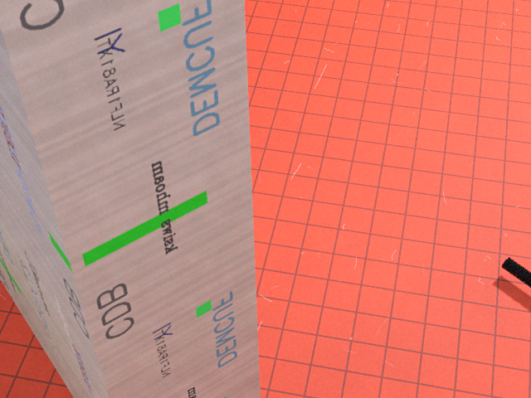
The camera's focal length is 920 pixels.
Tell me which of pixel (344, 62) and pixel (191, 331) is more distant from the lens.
Pixel (344, 62)
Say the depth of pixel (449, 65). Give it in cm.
~50.2 centimetres
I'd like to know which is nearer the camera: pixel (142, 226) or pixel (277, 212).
Pixel (142, 226)
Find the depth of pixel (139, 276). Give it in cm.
~24.9 centimetres
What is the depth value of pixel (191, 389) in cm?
~30.7 centimetres
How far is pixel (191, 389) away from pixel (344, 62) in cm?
~25.1 centimetres
